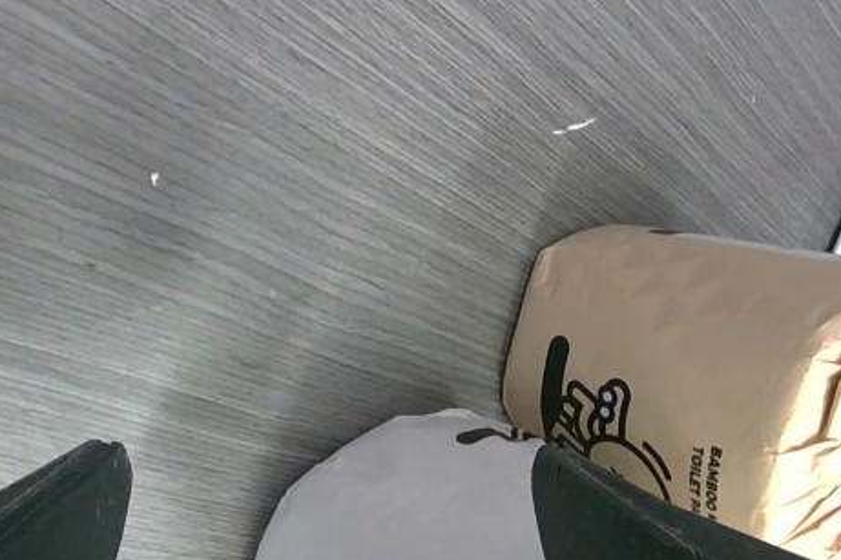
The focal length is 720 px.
Distance from the jaw tips to the printed tan roll at (741, 378) along the approach axis? A rough figure will do. Answer: 0.04 m.
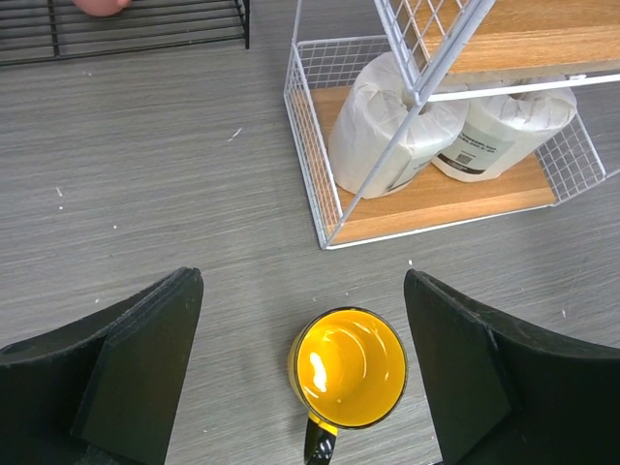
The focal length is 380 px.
Distance from the jaw tips to the yellow mug at (347, 357) along the approach axis? A rough figure will do. Answer: 0.05 m.
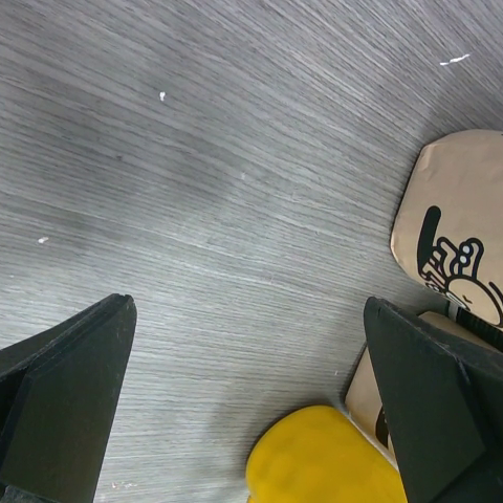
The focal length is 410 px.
Distance from the jaw tips to the tan-brown paper-wrapped roll at (493, 224) along the approach axis? A rough figure will do. Answer: 0.05 m.
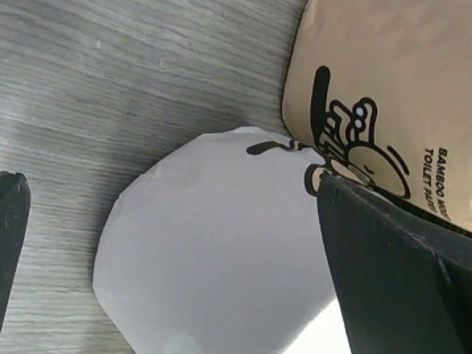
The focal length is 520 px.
Distance from the jaw tips to the printed tan roll at (452, 98) along the approach axis? A rough figure will do. Answer: 0.05 m.
